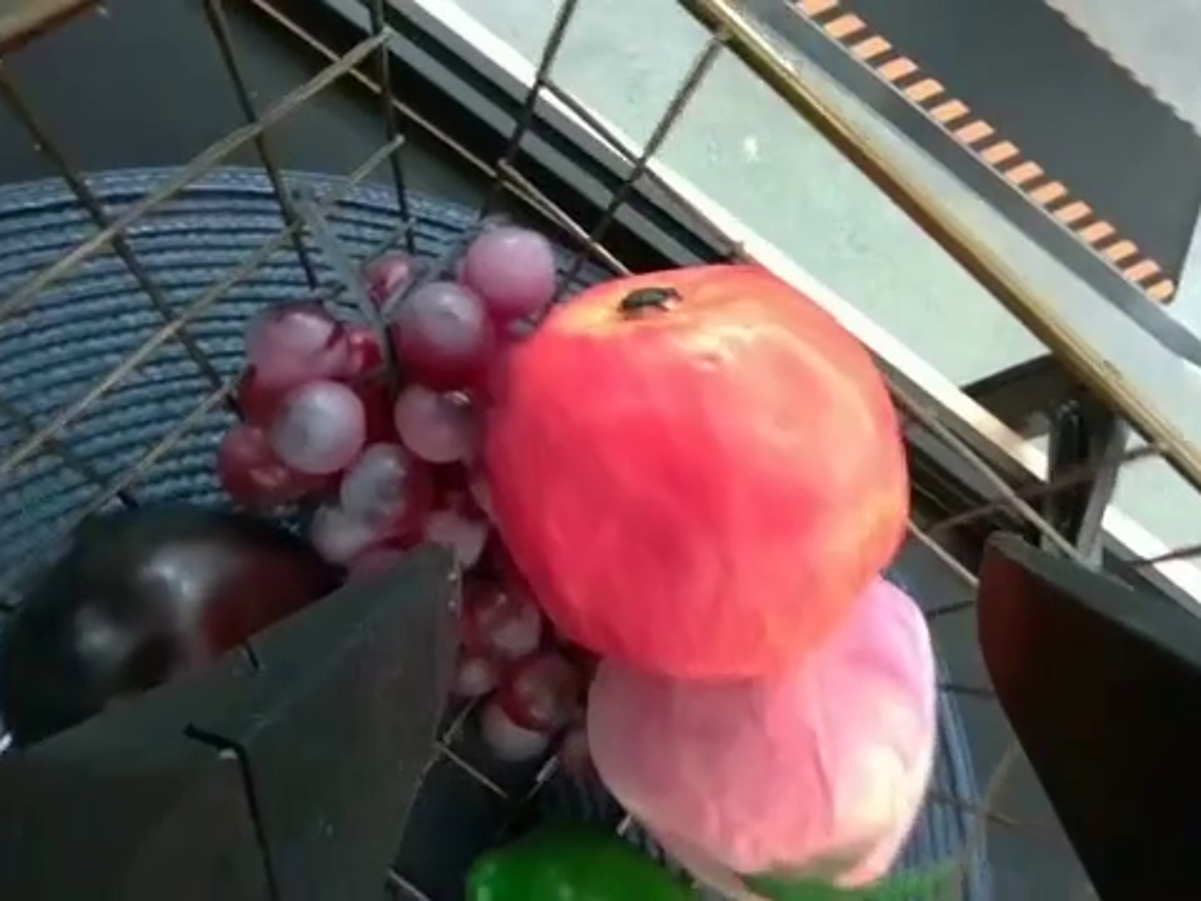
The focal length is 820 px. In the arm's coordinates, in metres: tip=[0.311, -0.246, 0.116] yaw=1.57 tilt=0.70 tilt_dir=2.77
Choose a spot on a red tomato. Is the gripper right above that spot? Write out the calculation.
Red tomato: pixel (696, 471)
Spot straight below the gripper: (700, 592)
Gap right in the image ≈ -0.003 m
Gap up in the image ≈ 0.017 m
Image right, in the arm's axes = (cos(yaw), sin(yaw)) = (cos(1.57), sin(1.57)) = (0.001, 1.000)
Image up, in the arm's axes = (-sin(yaw), cos(yaw)) = (-1.000, 0.001)
Move = gap right × image right + gap up × image up = -0.003 × (0.001, 1.000) + 0.017 × (-1.000, 0.001) = (-0.017, -0.003) m
Target = tip + move = (0.311, -0.246) + (-0.017, -0.003) = (0.294, -0.249) m
Length of the move = √((-0.017)² + (-0.003)²) = 0.017 m
Lined up (within 0.02 m)? 0.017 < 0.02, so yes
